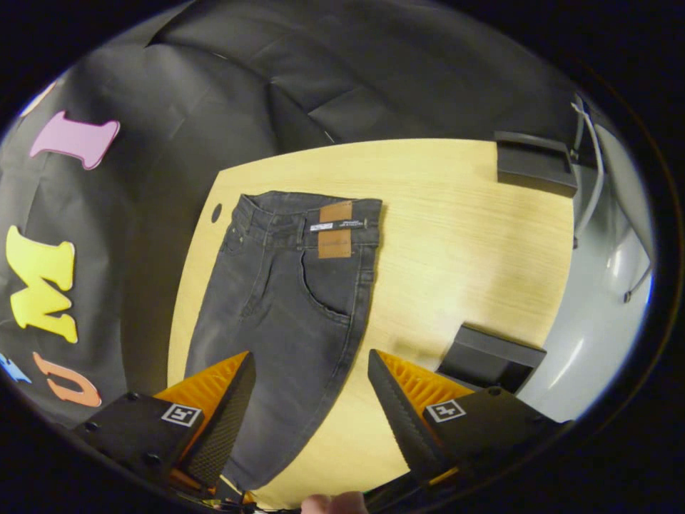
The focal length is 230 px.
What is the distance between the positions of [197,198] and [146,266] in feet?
0.86

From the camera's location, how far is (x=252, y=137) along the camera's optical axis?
0.55 meters

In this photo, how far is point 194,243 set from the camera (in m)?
0.52

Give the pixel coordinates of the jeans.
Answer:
(293, 300)

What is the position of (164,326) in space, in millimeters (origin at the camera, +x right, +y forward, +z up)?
(-544, 517, -248)

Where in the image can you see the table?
[464, 235]

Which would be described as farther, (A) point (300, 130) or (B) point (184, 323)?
(A) point (300, 130)

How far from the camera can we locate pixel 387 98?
519 mm

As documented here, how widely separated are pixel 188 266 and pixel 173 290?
0.372ft

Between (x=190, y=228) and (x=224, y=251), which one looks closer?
(x=224, y=251)

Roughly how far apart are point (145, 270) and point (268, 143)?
553 mm

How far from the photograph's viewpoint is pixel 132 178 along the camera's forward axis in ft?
1.15

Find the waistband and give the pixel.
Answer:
(311,218)

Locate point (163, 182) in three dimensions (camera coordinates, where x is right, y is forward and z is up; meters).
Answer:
(-0.452, 0.427, 0.229)

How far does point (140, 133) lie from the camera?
31.6 cm

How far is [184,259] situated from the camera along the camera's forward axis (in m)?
0.54

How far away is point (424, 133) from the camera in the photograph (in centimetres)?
63.4

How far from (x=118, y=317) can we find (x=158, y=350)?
201 millimetres

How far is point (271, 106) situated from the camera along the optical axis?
530mm
